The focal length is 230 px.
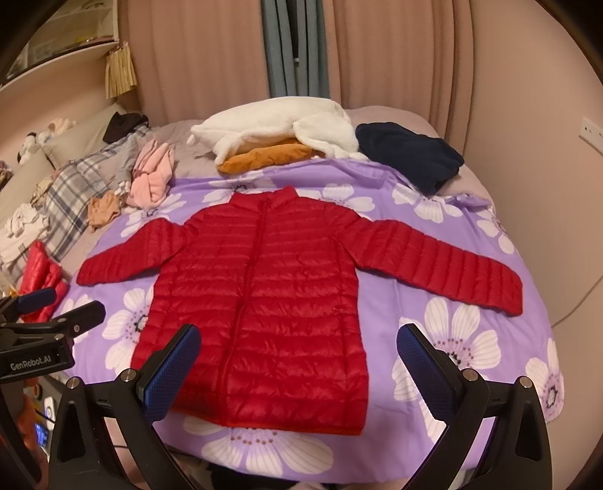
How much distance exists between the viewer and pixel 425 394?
7.6cm

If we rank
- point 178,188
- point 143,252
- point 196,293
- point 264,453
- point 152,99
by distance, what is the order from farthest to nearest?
1. point 152,99
2. point 178,188
3. point 143,252
4. point 196,293
5. point 264,453

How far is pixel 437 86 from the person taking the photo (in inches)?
36.45

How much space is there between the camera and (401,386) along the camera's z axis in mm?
271

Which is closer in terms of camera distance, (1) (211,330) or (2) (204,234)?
(1) (211,330)

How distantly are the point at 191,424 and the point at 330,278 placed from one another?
0.335 metres

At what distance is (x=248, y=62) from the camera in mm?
990

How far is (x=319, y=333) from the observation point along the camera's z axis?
1.117ft

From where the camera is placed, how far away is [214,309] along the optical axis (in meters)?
0.363

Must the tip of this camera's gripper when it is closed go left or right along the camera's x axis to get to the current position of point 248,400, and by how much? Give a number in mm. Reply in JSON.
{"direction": "left", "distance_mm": 67}

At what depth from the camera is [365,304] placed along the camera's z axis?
1.251 ft

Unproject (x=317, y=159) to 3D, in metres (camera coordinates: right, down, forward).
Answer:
(0.048, -0.285, 0.636)

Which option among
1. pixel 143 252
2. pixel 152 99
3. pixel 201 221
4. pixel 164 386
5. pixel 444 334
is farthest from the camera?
pixel 152 99

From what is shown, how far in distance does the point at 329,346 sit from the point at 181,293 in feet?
0.959

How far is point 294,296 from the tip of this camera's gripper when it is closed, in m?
0.259

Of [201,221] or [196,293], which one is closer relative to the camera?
[196,293]

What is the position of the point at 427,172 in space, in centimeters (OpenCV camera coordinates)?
(34.4, -23.1, 53.2)

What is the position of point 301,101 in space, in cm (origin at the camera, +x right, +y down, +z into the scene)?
(0.4, -52.3, 65.7)

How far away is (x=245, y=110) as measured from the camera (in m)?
0.642

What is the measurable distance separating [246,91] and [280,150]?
906 millimetres

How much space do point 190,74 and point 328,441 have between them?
5.897 feet

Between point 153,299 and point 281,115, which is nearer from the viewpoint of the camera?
point 153,299

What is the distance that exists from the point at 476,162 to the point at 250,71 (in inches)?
58.70

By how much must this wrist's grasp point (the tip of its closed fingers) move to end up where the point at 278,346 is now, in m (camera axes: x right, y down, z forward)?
(-0.033, 0.093, 0.193)

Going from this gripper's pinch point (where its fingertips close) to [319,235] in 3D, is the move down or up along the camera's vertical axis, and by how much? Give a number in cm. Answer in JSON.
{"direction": "up", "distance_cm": 8.1}

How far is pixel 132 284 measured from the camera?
456 millimetres

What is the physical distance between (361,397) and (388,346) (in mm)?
94
